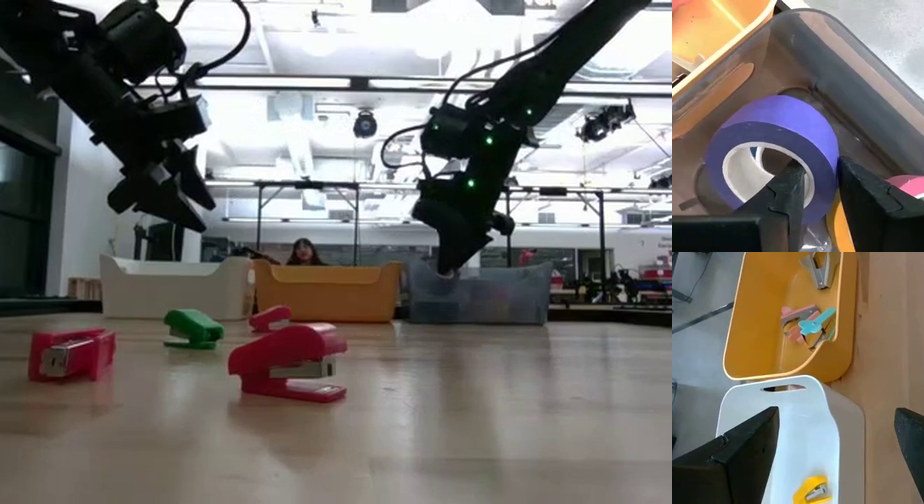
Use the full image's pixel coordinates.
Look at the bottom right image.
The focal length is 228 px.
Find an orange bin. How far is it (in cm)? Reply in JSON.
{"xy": [765, 322], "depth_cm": 31.5}
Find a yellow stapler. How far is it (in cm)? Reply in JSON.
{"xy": [811, 492], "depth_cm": 22.7}
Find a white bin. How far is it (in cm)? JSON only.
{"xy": [808, 428], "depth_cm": 26.7}
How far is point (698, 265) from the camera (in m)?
3.02
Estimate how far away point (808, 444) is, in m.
0.26
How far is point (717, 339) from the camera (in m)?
2.25
